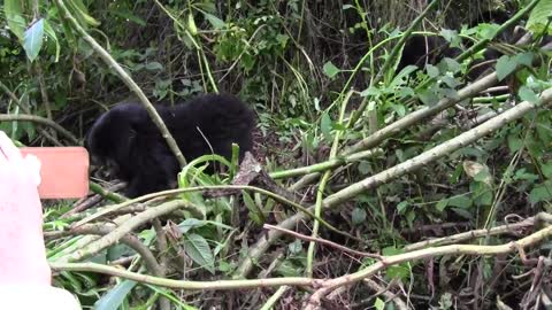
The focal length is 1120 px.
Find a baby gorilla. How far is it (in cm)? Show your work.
Position in the image: (152, 149)
Opposite edges: (92, 156), (254, 118)
Apparent size = √((254 − 92)² + (156 − 118)²) = 166 px
Actual size ≈ 66.6 cm
Depth = focal length × actual size ÷ apparent size = 1120 × 66.6 ÷ 166 = 449.3 cm
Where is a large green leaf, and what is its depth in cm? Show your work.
Position in the image: (33, 39)
Opposite edges: (30, 60), (38, 20)
Apparent size = √((38 − 30)² + (60 − 20)²) = 41 px
Actual size ≈ 11.3 cm
Depth = focal length × actual size ÷ apparent size = 1120 × 11.3 ÷ 41 = 308.7 cm
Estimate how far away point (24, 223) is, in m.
1.88
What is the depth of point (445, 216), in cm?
308.8
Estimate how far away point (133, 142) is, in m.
4.54
